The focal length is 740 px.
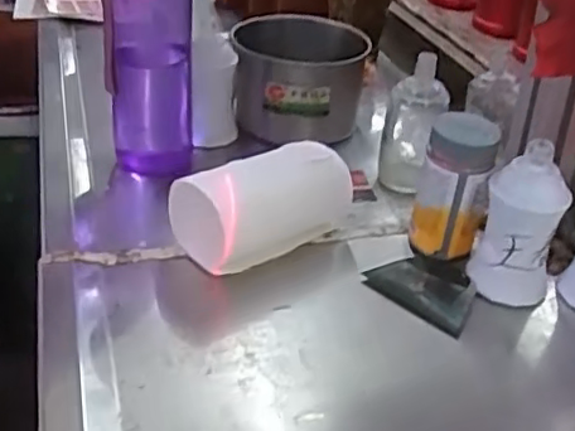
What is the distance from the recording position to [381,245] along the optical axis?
1.978 feet

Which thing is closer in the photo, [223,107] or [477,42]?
[223,107]

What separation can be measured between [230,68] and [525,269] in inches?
12.57

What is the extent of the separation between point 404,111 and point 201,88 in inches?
7.20

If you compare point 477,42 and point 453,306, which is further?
point 477,42

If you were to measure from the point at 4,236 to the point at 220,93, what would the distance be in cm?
112.8

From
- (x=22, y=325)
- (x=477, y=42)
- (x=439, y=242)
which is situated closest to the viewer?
(x=439, y=242)

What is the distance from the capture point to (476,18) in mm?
991

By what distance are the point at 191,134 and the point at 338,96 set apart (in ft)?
0.470

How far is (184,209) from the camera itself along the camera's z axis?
542 millimetres

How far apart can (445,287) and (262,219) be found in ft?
0.474

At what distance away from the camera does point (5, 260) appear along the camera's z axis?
1656mm

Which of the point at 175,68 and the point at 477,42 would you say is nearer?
the point at 175,68

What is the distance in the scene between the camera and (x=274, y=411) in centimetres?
44.2

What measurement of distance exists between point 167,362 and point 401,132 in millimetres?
312

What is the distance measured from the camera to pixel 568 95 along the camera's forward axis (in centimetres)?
56.2

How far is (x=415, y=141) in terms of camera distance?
25.98 inches

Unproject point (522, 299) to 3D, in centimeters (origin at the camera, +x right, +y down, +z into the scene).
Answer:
(17.3, 6.1, 54.6)

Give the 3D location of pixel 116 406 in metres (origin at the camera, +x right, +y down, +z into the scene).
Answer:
(-0.099, 0.110, 0.433)

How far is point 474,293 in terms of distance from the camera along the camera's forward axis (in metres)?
0.547

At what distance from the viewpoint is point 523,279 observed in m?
0.539

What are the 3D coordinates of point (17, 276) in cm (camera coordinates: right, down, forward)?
(-60.6, 13.7, 166.5)

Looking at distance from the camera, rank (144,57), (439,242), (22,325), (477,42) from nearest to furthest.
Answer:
(439,242) < (144,57) < (477,42) < (22,325)
